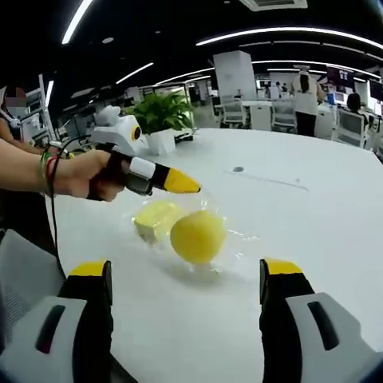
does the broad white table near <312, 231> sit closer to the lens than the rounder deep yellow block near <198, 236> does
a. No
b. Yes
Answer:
a
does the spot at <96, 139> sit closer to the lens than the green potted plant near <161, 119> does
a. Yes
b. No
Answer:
a
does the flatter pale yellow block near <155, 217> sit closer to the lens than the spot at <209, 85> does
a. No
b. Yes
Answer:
b
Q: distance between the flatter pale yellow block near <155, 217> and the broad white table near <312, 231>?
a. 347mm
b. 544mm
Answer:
a
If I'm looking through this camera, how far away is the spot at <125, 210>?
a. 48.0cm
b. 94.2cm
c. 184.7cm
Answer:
a
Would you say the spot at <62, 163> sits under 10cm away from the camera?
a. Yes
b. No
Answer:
b
